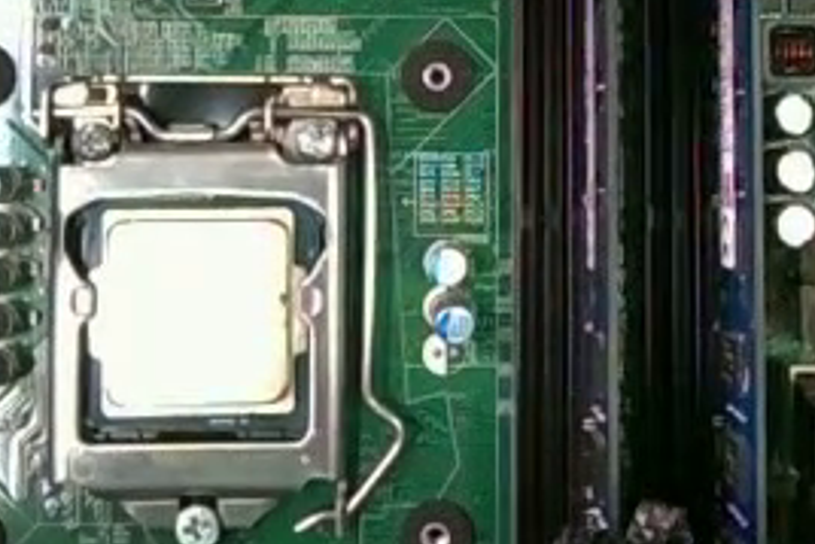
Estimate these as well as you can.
Operator: Hit the motherboard located at column 150, row 259 sideways toward the nearest side edge of the frame. Which way is that, left or right?
Robot: Left
Operator: If the wrist turned the camera toward the CPU socket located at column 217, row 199, would it be turning right or left?
Robot: Left
Operator: For the CPU socket to come late in a sideways sweep across the picture, which side should the sweep start on, left or right?
Robot: Right
